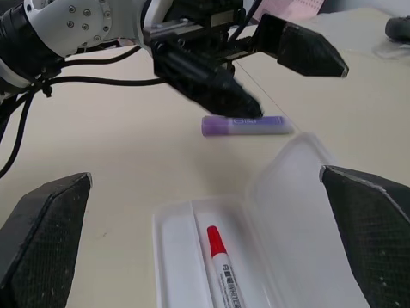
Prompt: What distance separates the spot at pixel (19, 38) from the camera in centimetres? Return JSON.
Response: {"estimate_cm": 25.2}

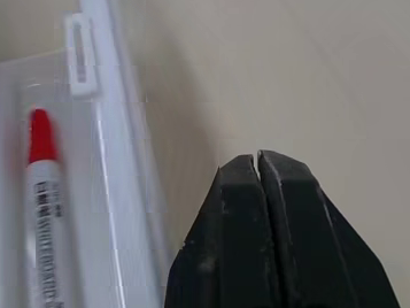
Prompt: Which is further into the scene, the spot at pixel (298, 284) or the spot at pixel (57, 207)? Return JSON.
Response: {"estimate": "spot at pixel (57, 207)"}

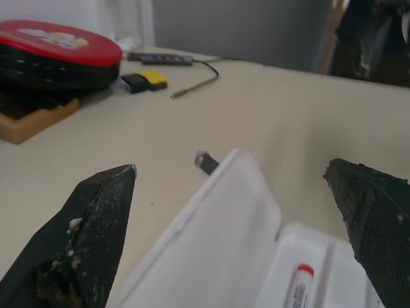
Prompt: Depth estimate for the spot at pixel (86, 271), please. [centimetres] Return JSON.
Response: {"estimate_cm": 6.3}

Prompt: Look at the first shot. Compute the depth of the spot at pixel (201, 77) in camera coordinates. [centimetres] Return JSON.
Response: {"estimate_cm": 19.1}

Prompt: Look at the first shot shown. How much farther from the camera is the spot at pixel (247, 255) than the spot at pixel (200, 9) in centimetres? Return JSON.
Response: {"estimate_cm": 7.6}

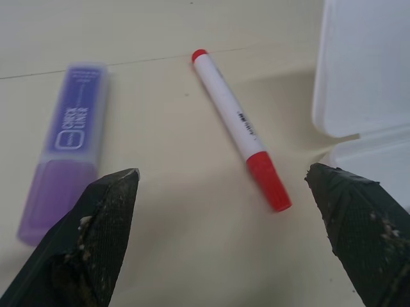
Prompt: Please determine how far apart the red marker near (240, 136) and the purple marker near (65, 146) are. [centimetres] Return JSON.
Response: {"estimate_cm": 9.7}

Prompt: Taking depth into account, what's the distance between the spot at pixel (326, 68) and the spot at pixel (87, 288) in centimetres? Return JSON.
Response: {"estimate_cm": 15.1}

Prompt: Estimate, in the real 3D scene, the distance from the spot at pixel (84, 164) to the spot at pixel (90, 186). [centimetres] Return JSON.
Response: {"estimate_cm": 5.5}

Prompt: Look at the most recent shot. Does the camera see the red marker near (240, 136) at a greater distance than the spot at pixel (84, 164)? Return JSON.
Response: {"estimate": true}

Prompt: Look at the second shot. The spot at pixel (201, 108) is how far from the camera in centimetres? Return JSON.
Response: {"estimate_cm": 23.3}

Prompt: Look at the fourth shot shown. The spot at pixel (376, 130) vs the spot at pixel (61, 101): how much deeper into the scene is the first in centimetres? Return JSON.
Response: {"estimate_cm": 2.4}

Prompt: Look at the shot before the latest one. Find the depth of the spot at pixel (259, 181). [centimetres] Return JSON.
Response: {"estimate_cm": 25.3}

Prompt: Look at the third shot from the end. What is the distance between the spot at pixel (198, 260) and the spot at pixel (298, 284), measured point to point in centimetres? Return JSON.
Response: {"estimate_cm": 1.4}

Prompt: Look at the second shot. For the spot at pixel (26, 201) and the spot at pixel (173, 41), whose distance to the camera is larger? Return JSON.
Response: {"estimate": "spot at pixel (173, 41)"}

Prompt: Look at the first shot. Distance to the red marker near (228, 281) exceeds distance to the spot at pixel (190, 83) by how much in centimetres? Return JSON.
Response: {"estimate_cm": 7.6}

